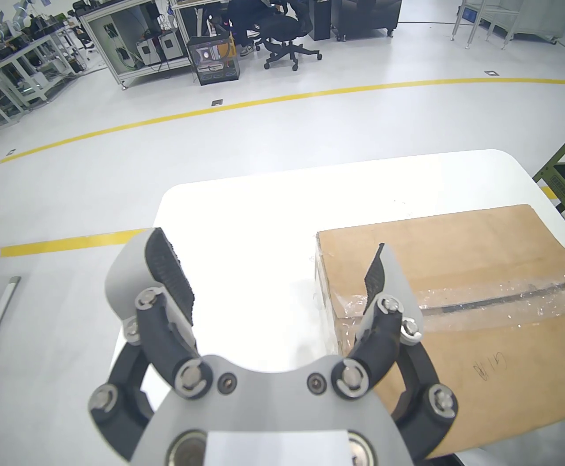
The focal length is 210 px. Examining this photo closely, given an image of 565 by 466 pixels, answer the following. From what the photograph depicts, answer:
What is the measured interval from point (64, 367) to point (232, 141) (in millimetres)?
1747

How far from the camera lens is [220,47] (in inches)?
84.26

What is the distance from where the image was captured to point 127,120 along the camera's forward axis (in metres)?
2.123

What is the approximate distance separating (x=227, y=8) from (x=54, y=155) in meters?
2.449

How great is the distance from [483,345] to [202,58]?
119.08 inches

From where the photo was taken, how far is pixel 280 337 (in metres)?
0.374

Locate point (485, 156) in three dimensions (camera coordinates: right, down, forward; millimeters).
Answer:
(595, -221, 552)

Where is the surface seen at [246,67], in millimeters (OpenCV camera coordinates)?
(-351, -2097, 2552)

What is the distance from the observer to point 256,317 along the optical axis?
39.8 cm

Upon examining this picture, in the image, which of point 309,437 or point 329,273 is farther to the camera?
point 329,273

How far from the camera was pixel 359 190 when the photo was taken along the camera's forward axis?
534 mm

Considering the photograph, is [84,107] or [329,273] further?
[84,107]

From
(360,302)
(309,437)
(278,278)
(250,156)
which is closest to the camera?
(309,437)

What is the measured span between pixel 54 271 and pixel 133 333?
1.718 meters

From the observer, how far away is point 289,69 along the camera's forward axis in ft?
7.860

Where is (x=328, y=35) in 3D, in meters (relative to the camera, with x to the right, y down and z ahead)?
(0.743, -2.769, 2.764)

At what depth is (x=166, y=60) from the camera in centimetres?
249.1

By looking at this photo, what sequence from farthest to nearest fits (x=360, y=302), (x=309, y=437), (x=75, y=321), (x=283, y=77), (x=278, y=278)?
(x=283, y=77) > (x=75, y=321) > (x=278, y=278) > (x=360, y=302) > (x=309, y=437)

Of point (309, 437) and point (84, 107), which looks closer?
point (309, 437)

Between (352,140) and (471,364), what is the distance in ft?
5.593

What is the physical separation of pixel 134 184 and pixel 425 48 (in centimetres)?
378.9

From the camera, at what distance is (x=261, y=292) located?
0.423 metres

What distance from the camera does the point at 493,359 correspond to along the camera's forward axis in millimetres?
188
